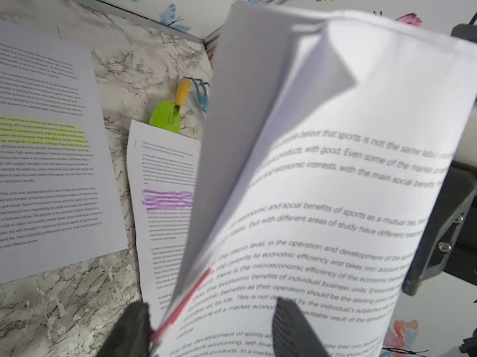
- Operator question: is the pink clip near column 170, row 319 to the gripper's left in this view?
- Yes.
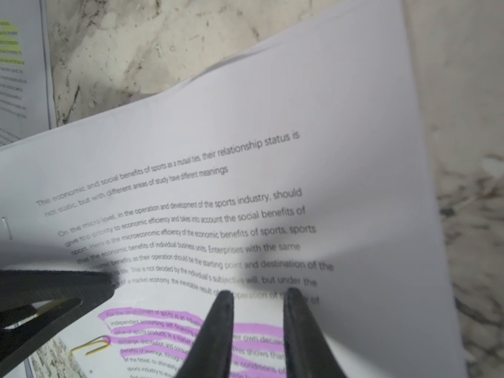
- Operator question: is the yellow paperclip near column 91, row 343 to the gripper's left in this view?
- Yes.
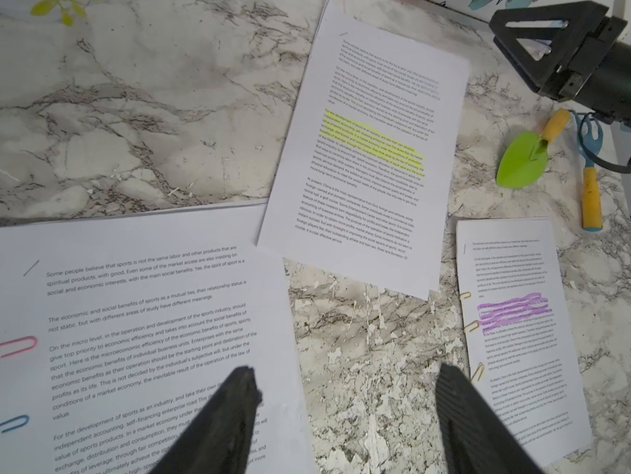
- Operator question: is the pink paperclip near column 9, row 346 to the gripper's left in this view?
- Yes.
